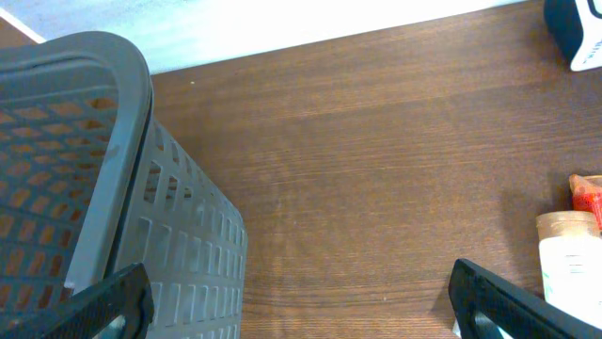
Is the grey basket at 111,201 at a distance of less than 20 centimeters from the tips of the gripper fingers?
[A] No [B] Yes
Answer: B
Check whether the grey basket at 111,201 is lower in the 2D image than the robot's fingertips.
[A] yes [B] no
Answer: B
